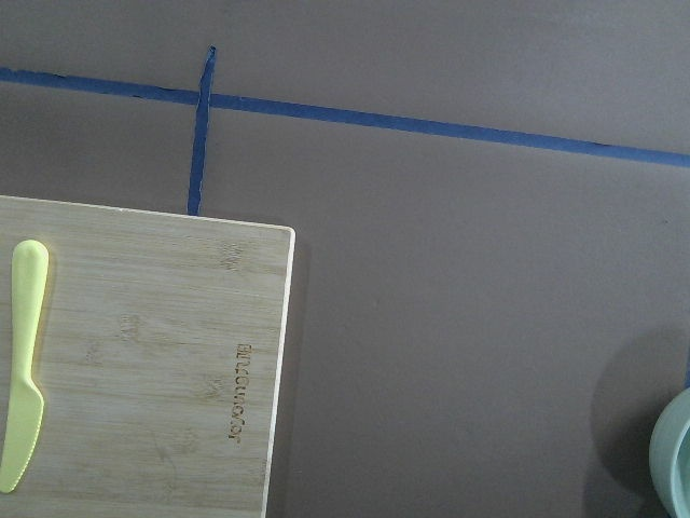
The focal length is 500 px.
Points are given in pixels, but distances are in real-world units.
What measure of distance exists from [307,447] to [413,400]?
87 mm

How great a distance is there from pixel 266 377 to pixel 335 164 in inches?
6.44

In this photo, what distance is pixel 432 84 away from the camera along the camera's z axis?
37.9 cm

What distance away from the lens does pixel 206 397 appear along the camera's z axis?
0.358 metres

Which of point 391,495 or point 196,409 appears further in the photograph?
point 391,495

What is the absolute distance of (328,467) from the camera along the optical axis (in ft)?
1.239

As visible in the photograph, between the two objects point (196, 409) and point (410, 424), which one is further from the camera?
point (410, 424)

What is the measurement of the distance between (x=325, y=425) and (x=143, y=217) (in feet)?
0.658

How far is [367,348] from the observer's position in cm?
37.9

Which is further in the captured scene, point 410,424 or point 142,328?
point 410,424

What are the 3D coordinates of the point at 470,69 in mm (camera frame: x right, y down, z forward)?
(95, -146, 381)

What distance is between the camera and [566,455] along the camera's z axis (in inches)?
15.45

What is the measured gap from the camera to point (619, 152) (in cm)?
39.1

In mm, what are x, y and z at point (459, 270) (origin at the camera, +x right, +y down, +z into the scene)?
(87, 6, 383)

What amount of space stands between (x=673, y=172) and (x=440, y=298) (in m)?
0.212

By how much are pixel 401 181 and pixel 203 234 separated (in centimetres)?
15.0

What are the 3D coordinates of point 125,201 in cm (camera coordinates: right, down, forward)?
(-15.9, -4.4, 36.2)

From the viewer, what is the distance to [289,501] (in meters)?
0.376

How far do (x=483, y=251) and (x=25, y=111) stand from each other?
0.349m

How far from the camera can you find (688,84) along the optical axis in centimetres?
39.5

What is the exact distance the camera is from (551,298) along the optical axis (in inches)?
15.33
